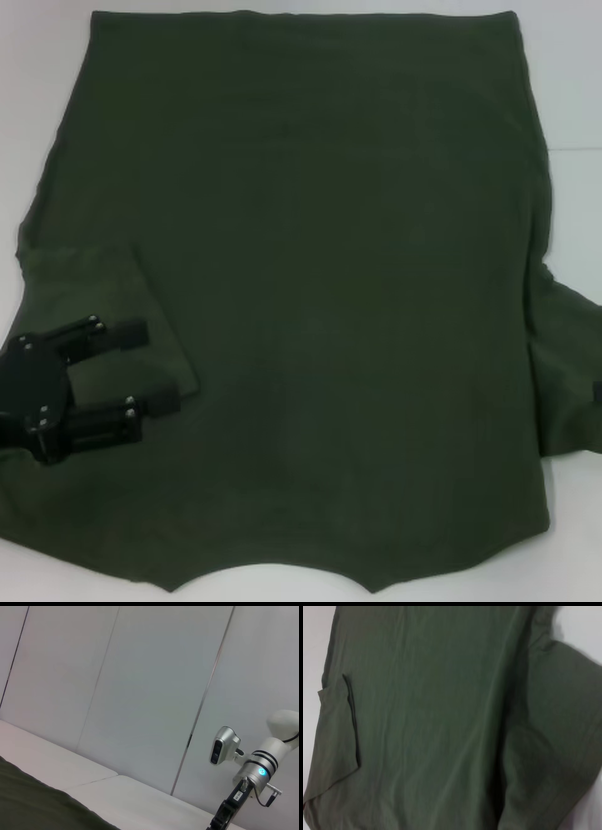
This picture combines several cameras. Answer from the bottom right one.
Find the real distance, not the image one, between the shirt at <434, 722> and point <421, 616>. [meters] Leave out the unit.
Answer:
0.156
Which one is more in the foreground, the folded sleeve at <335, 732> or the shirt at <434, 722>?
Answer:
shirt
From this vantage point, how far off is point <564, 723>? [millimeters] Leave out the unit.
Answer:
226
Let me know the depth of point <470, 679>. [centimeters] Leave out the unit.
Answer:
30.4
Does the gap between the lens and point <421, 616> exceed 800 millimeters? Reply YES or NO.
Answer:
NO.
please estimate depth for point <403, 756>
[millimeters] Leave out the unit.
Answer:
359
